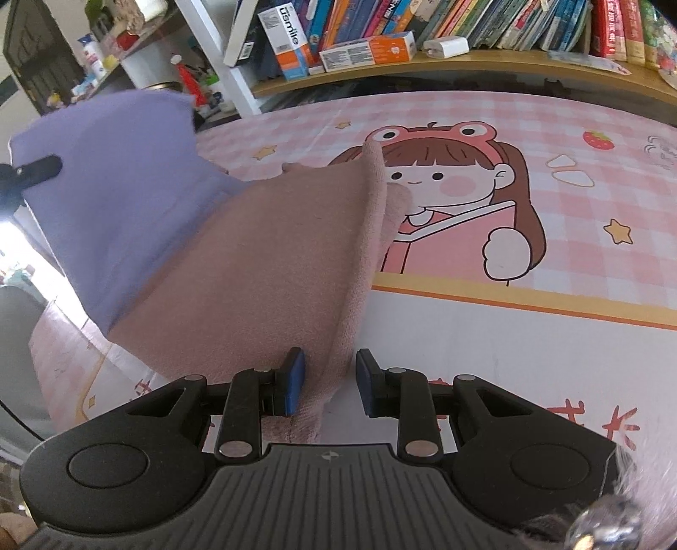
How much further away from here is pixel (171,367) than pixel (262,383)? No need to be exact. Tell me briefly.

About 0.08 metres further away.

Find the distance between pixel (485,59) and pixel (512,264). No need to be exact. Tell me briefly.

Roughly 0.33 metres.

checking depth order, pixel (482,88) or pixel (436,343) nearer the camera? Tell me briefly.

Pixel (436,343), I think.

